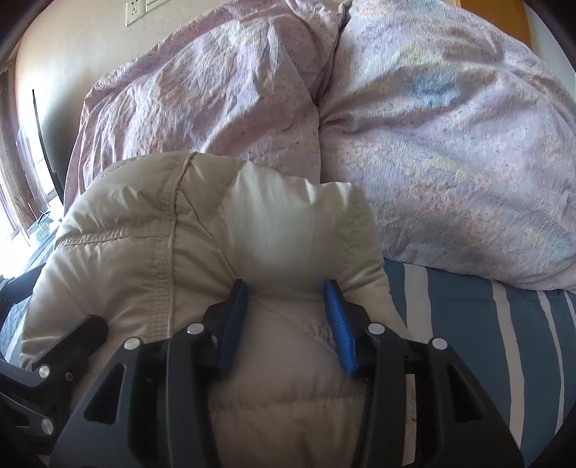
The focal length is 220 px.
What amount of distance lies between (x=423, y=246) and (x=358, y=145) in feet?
0.408

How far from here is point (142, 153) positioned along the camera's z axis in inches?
8.59

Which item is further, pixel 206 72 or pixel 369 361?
pixel 206 72

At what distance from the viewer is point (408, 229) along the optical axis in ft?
0.640

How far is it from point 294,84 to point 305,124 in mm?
47

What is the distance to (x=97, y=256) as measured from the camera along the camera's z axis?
0.300ft

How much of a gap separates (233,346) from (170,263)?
56mm

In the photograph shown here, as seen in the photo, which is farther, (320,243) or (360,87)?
(360,87)

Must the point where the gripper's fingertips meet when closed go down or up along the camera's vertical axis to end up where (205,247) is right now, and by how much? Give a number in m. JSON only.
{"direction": "up", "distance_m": 0.030}

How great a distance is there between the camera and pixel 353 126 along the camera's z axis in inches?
8.29

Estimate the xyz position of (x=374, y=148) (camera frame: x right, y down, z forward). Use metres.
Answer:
(0.087, -0.085, 0.195)

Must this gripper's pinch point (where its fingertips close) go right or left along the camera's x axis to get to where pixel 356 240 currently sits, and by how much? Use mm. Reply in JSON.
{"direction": "right", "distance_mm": 38}

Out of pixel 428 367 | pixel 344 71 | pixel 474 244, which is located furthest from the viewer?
pixel 344 71

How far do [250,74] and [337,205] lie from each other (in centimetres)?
17.1

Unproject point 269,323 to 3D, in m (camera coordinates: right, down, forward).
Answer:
(-0.009, 0.046, 0.109)

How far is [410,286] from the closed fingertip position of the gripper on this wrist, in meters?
0.144

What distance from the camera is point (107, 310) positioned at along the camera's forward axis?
8.5 cm

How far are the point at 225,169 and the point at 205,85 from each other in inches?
5.90

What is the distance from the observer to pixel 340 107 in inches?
8.26

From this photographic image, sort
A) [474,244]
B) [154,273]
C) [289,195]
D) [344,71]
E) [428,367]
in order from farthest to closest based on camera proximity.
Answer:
[344,71], [474,244], [289,195], [154,273], [428,367]

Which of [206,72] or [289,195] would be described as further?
[206,72]

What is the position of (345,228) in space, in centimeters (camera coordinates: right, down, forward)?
(3.2, -0.4, 11.9)

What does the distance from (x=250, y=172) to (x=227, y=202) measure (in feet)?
0.080

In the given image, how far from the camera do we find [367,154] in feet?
0.652

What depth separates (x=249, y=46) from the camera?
0.554 feet

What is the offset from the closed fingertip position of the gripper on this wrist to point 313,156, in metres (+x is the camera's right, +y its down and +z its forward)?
(0.026, -0.116, 0.083)

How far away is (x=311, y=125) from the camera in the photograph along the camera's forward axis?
8.67 inches
